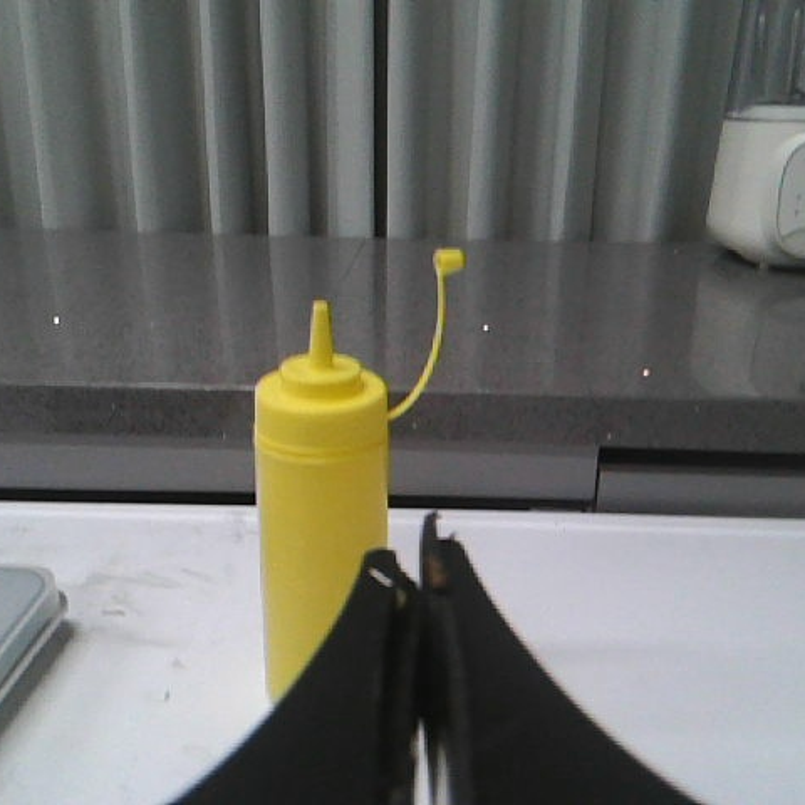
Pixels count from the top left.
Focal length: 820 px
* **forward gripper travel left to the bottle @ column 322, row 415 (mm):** 228
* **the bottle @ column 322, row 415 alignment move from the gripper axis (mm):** left 38, down 66
